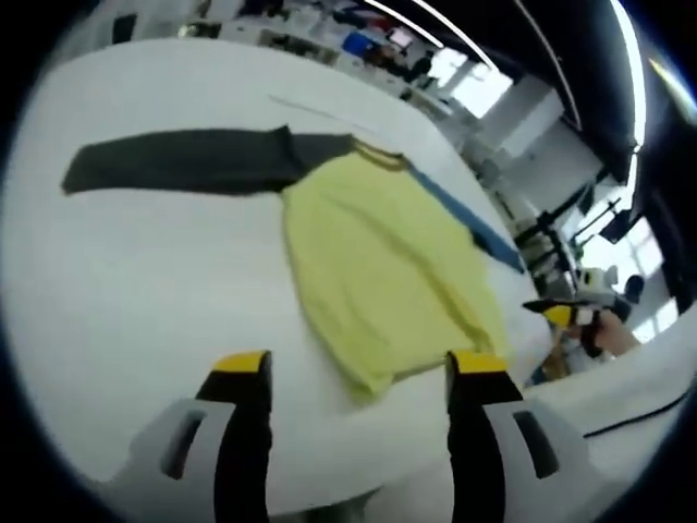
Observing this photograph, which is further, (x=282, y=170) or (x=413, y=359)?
(x=282, y=170)

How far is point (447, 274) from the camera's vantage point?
0.304m

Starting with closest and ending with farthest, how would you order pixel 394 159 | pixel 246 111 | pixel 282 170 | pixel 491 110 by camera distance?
1. pixel 282 170
2. pixel 246 111
3. pixel 394 159
4. pixel 491 110

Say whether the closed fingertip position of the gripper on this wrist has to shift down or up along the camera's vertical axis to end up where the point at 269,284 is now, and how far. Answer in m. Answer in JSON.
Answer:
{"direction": "up", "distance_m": 0.027}

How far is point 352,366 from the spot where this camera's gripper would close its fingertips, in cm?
4.5

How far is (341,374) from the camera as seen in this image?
16.7 centimetres

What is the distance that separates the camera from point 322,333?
0.172m

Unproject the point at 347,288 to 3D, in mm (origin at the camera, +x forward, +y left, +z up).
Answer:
(209, 9, -30)

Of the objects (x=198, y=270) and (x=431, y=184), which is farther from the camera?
(x=431, y=184)

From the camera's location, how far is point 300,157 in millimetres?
279

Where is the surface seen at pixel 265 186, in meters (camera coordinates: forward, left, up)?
(0.228, 0.100, 0.074)

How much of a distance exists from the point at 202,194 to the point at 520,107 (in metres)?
4.749

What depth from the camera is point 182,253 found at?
0.147 m

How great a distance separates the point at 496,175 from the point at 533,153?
5.806ft

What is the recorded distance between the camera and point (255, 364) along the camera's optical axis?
0.084 meters

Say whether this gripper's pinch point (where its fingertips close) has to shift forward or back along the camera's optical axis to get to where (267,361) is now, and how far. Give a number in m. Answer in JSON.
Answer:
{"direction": "back", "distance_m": 0.034}

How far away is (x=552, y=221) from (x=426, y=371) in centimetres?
84.3

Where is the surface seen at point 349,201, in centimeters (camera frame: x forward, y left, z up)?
(28.1, 1.1, 6.7)

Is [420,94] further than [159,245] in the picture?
Yes

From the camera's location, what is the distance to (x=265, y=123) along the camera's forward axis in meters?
0.294

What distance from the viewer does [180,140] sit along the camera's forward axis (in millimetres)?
193

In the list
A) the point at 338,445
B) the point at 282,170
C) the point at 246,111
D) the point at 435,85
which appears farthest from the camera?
the point at 435,85

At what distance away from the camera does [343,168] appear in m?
0.320

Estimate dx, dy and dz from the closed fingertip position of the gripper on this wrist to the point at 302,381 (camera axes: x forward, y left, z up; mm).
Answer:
(24, 38, -42)

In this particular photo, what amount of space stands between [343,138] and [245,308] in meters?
0.331

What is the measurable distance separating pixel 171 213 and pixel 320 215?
0.506 ft

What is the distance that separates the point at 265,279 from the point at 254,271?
1.1cm
